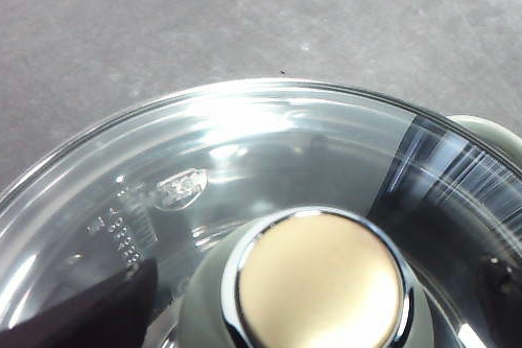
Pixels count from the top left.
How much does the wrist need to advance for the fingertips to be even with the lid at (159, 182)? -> 72 millimetres
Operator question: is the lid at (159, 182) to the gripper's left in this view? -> yep
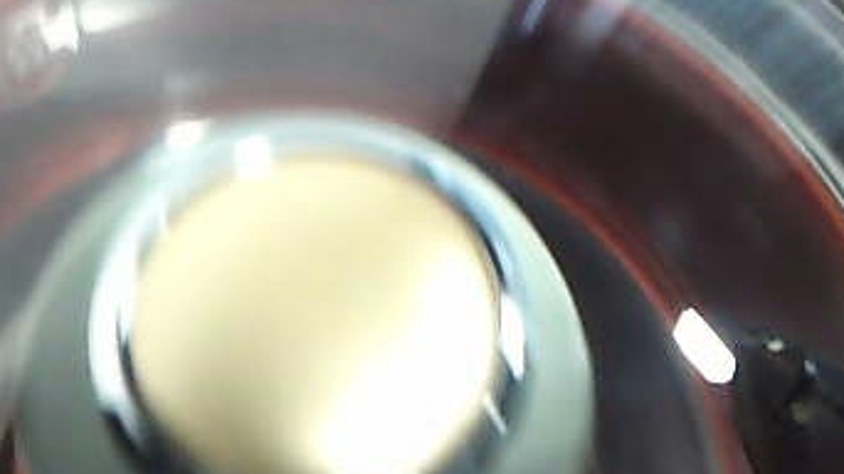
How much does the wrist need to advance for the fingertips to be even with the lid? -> 13 millimetres
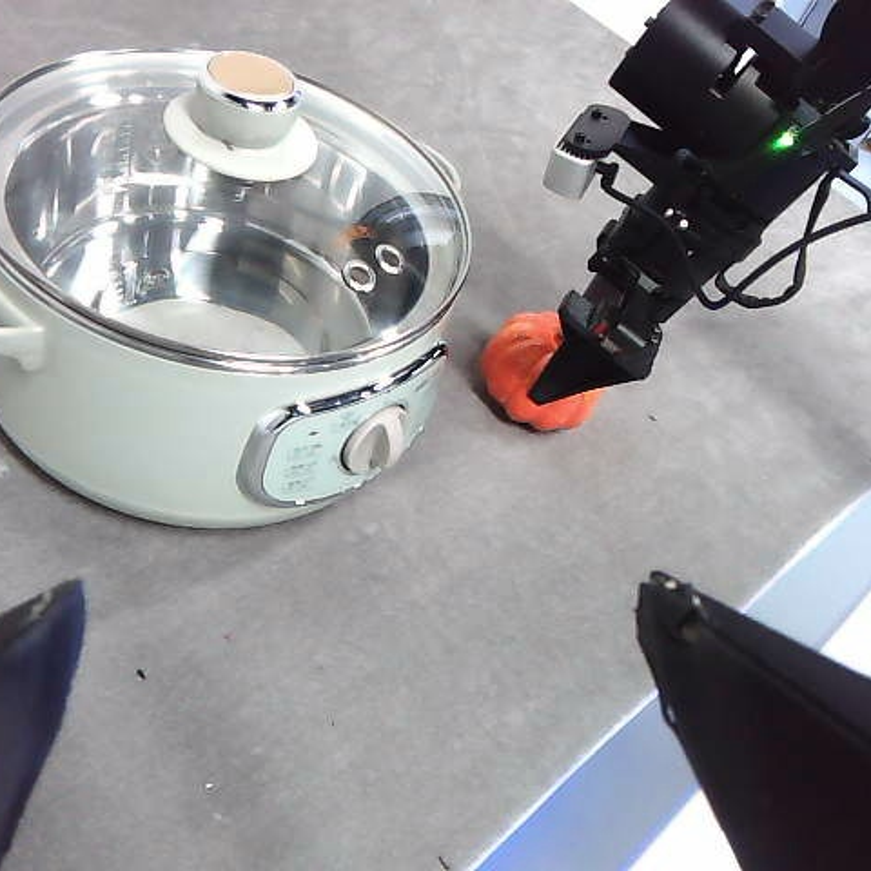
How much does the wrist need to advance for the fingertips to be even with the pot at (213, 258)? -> 401 millimetres
